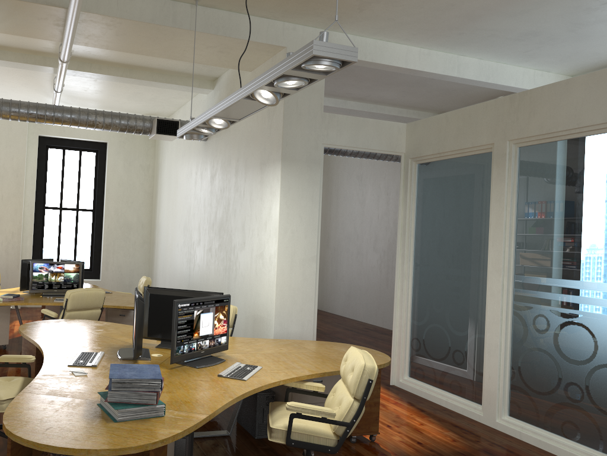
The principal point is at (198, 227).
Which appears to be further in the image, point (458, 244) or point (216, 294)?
point (458, 244)

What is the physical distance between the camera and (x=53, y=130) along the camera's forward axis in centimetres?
1219

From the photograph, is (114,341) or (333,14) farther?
(333,14)

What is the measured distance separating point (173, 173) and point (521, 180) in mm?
6994

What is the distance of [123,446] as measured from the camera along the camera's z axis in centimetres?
263

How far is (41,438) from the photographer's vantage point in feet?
8.79

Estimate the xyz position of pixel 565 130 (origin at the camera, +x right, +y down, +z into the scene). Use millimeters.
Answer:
(3375, -892, 4837)

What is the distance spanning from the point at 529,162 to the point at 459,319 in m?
1.87

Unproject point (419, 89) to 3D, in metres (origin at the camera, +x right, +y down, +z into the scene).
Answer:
(3.70, -2.31, 8.78)

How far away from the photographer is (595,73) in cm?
458

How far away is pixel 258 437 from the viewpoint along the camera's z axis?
4.78 metres

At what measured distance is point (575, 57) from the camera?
23.1 feet

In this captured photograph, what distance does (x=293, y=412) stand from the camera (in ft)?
13.0

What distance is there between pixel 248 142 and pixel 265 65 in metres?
1.04

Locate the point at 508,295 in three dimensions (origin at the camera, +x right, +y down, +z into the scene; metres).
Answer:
(3.15, 0.69, 5.34)

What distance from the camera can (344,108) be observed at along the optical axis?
973 cm

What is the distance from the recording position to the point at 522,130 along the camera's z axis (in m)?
5.24

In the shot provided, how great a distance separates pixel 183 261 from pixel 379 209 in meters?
4.88

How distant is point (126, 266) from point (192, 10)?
25.3 feet

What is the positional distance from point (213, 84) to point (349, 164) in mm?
5583

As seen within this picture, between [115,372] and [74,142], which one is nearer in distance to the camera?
[115,372]

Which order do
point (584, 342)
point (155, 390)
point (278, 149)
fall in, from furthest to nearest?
point (278, 149)
point (584, 342)
point (155, 390)

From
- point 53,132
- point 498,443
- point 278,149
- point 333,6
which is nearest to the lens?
point 498,443
